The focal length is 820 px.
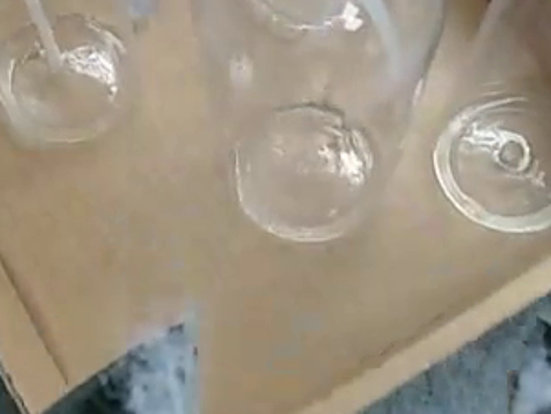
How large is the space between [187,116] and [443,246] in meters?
0.076

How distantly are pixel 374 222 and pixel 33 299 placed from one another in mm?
89

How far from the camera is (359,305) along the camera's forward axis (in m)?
0.207

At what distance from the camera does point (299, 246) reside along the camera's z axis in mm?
211

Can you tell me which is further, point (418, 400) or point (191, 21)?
point (191, 21)

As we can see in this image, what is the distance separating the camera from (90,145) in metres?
0.221

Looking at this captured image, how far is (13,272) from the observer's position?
209 mm

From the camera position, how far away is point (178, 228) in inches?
8.41

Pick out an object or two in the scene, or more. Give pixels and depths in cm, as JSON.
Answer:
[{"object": "shallow brown cardboard box", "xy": [114, 261], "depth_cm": 21.1}]

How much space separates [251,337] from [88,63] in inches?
3.07

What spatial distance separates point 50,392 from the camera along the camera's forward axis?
187mm

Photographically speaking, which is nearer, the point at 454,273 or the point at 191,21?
the point at 454,273

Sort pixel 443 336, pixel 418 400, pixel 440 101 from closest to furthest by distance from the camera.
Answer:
1. pixel 443 336
2. pixel 418 400
3. pixel 440 101

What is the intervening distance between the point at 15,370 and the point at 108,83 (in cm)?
7.6

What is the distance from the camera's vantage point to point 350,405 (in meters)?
0.159

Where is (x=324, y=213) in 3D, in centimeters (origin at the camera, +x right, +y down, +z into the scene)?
(1.2, 0.2, 19.8)

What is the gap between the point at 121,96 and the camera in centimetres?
21.8

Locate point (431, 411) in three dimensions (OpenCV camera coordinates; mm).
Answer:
(37, 49, 199)
